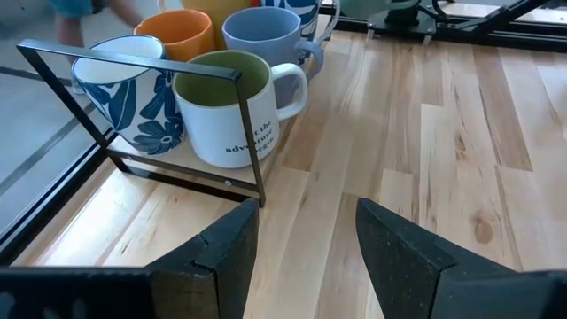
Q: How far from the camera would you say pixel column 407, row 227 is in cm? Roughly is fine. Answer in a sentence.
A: From the lens, pixel column 407, row 227 is about 8 centimetres away.
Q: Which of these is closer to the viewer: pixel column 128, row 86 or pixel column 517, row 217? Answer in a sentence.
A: Between pixel column 517, row 217 and pixel column 128, row 86, the nearer to the camera turns out to be pixel column 128, row 86.
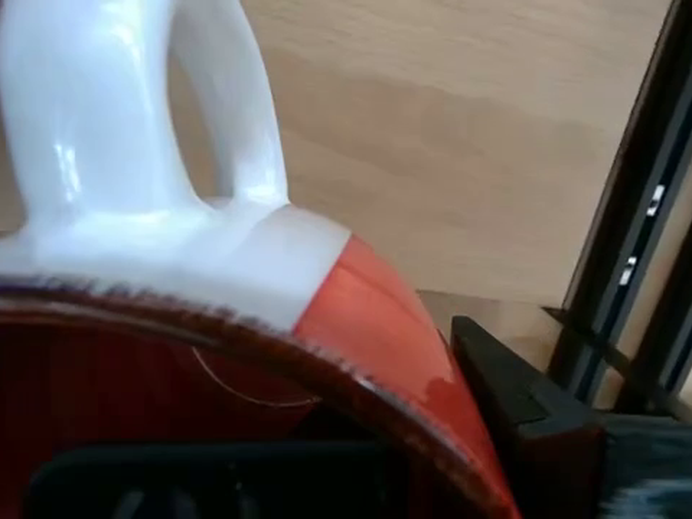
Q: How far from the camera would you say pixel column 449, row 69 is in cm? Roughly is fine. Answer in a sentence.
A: From the lens, pixel column 449, row 69 is about 15 centimetres away.
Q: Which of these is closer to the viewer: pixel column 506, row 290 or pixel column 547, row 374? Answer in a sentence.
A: Between pixel column 547, row 374 and pixel column 506, row 290, the nearer to the camera turns out to be pixel column 506, row 290.
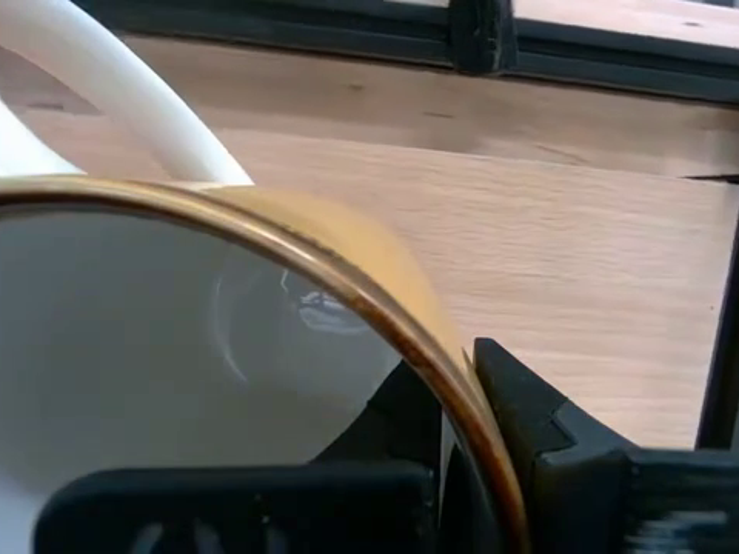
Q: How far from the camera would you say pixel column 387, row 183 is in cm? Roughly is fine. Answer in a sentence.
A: From the lens, pixel column 387, row 183 is about 17 centimetres away.
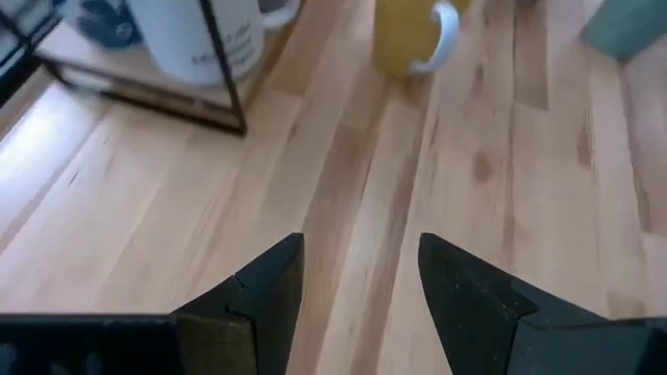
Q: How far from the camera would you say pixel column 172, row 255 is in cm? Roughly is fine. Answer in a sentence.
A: From the lens, pixel column 172, row 255 is about 28 centimetres away.
